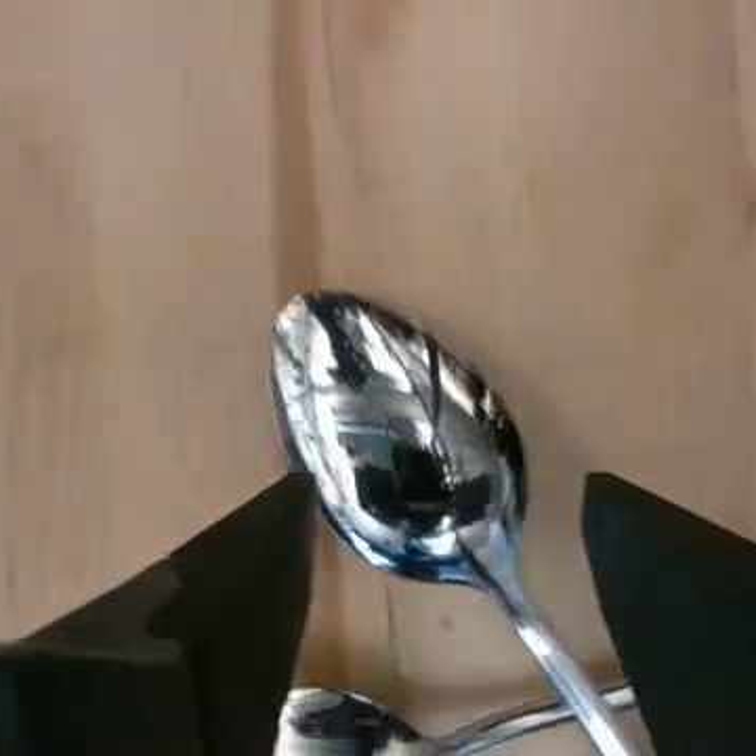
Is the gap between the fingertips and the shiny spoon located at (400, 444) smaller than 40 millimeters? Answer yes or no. Yes.
